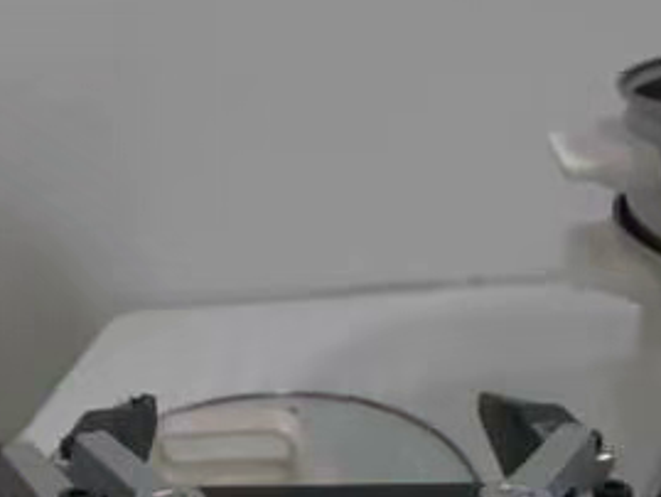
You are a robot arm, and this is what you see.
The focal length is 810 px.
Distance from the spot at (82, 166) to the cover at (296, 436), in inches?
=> 16.8 in
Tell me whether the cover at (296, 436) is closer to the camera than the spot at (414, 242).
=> Yes
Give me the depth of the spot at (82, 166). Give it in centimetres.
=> 76.4 cm
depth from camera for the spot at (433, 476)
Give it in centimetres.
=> 49.2 cm
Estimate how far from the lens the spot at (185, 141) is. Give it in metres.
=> 0.748 m
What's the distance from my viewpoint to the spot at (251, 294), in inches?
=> 31.3 in
